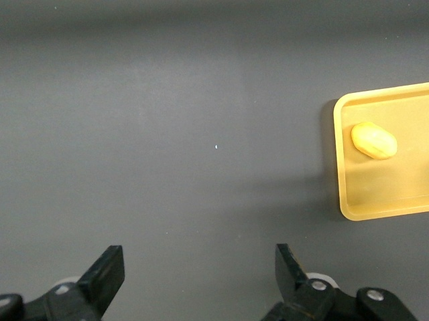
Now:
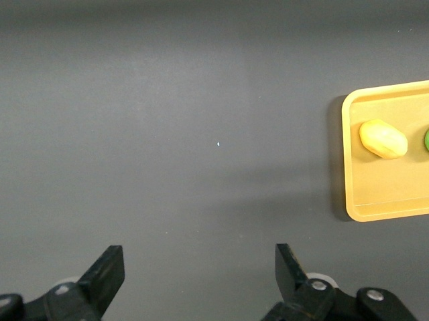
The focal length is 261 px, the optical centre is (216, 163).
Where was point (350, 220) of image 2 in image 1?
[344, 219]
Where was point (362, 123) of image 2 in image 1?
[353, 125]
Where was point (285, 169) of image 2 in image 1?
[280, 170]
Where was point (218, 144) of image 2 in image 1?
[216, 146]
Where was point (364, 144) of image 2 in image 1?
[356, 146]
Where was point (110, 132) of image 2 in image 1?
[112, 136]
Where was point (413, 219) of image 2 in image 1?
[405, 217]
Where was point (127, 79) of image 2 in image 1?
[128, 86]
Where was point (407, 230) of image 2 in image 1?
[400, 229]
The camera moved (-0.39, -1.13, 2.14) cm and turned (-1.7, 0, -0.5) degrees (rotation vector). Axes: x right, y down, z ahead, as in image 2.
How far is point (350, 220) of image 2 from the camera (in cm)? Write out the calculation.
Match in image 1: (344, 219)
Lens distortion: small
Without the rotation = (344, 219) rotated by (1.7, 0, 0.5) degrees = (343, 212)
Disparity in y = 212 - 220 = -8 px, too small to triangulate
Estimated depth: about 54.9 cm
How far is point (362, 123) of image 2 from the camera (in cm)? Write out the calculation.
Match in image 1: (353, 125)
Lens distortion: small
Without the rotation = (353, 125) rotated by (1.7, 0, 0.5) degrees = (354, 118)
Disparity in x = 354 - 362 = -8 px, too small to triangulate
Estimated depth: about 51.0 cm
